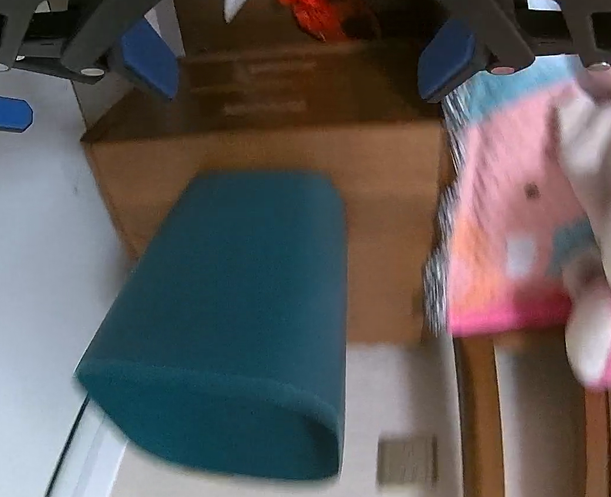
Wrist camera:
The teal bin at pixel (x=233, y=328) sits 31.4 cm from the camera.
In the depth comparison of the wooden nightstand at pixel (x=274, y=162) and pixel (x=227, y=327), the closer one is pixel (x=227, y=327).
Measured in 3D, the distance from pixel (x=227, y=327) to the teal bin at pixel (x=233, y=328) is 0.4 cm.
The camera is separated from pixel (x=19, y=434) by 46.8 cm.
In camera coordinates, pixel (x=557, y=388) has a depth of 54.2 cm.
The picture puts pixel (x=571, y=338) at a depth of 46.7 cm.
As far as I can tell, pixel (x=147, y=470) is 60.6 cm from the camera.
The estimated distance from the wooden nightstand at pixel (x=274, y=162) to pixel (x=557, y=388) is 50.8 cm.
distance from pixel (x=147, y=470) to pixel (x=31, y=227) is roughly 41.3 cm
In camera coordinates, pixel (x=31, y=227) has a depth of 53.0 cm.
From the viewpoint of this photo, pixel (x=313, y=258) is 38.9 cm away.
